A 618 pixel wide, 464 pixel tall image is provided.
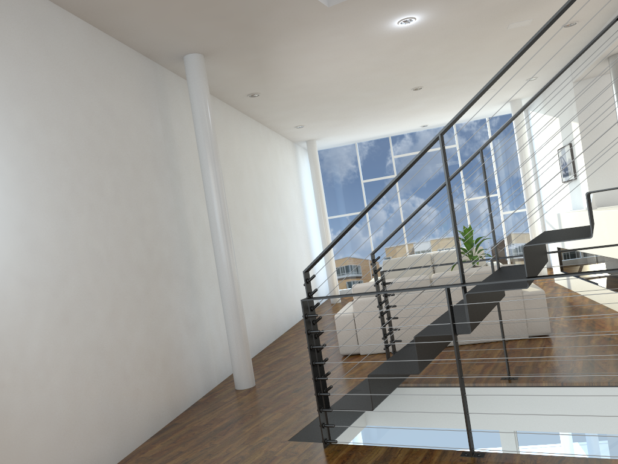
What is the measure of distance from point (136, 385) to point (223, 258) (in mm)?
1110

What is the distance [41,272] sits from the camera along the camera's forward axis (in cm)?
242

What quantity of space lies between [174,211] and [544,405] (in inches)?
104

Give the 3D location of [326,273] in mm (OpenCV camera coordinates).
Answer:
(279, 443, 8672)

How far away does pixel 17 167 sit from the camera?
7.76 ft

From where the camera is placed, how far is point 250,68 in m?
4.28

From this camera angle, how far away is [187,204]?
13.1 feet

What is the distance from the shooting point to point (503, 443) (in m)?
3.91

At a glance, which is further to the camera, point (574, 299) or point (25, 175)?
point (574, 299)

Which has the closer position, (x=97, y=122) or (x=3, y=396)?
(x=3, y=396)

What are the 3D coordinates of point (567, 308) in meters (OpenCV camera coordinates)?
(2.35, 0.57, 4.87)

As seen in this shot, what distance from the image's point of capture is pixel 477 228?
835 cm

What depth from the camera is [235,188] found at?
16.6ft

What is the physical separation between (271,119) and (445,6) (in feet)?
9.30

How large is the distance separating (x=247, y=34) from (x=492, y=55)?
254cm

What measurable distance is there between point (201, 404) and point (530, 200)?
213 inches

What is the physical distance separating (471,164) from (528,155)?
123 cm

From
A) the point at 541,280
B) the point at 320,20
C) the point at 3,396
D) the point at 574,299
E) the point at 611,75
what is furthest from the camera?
the point at 541,280

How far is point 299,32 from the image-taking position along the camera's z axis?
3.69 meters

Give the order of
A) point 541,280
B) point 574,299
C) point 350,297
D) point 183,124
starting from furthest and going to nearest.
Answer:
point 350,297 → point 541,280 → point 574,299 → point 183,124

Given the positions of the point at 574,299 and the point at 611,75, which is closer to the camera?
the point at 611,75

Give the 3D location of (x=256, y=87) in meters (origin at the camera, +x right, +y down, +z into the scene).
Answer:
(-0.47, -1.43, 4.83)

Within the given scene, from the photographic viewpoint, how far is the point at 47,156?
2569mm
